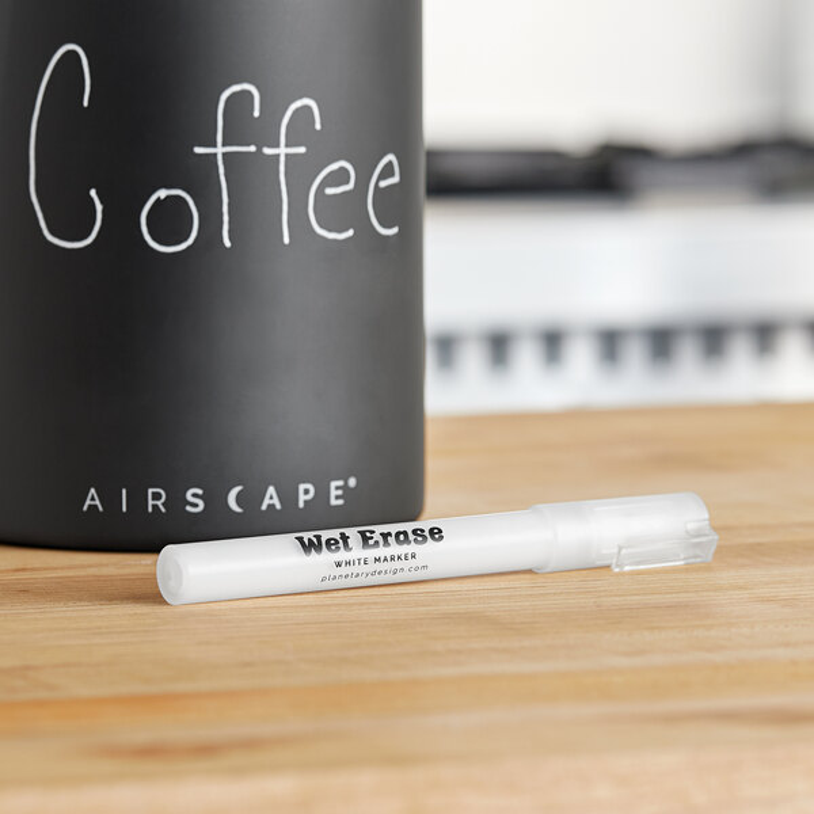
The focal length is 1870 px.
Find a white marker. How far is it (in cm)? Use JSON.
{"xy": [447, 550], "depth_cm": 39.9}
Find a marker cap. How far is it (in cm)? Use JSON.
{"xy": [630, 533], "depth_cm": 41.4}
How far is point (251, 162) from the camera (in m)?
0.41
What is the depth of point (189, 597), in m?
0.38
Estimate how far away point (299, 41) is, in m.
0.41
